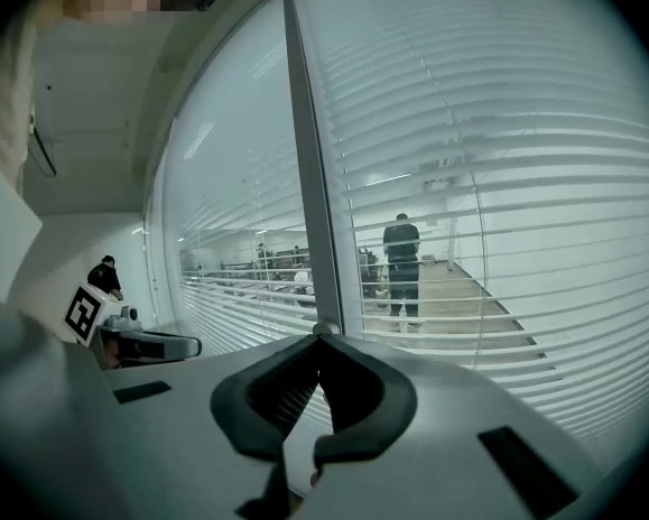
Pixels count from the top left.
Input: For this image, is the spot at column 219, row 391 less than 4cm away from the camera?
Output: no
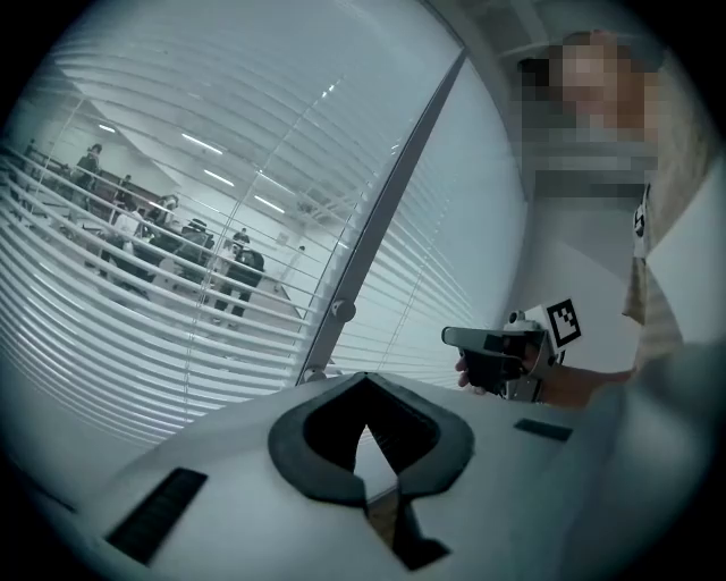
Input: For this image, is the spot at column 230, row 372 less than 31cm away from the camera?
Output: yes
